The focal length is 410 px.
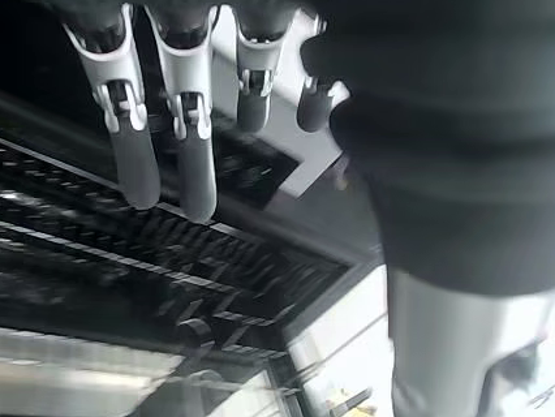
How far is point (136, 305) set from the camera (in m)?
0.42

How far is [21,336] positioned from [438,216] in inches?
16.61

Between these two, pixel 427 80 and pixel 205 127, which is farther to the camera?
pixel 205 127

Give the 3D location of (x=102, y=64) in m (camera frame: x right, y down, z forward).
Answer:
(-0.048, -0.039, 0.108)

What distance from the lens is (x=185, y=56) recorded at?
0.408ft

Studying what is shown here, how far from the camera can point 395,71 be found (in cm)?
5.5

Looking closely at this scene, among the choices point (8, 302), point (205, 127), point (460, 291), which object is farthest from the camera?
point (8, 302)

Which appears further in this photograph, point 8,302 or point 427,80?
point 8,302

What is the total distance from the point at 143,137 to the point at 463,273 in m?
0.10

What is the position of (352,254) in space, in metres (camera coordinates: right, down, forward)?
(0.080, 0.052, 0.453)

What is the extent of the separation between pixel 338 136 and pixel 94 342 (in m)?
0.42

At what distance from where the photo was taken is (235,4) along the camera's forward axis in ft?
0.24

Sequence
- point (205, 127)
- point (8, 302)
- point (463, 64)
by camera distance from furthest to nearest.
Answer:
point (8, 302), point (205, 127), point (463, 64)

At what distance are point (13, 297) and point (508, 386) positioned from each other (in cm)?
40.9

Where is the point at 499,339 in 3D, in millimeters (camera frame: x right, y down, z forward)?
(38, 23, 73)

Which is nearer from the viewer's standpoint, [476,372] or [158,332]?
[476,372]

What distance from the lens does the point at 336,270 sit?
465mm

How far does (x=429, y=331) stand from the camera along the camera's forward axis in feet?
0.25

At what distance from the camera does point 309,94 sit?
152 millimetres

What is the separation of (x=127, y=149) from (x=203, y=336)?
381mm

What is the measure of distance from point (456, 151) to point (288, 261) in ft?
1.27

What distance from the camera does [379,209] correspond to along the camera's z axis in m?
0.07

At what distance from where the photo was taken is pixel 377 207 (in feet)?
0.24
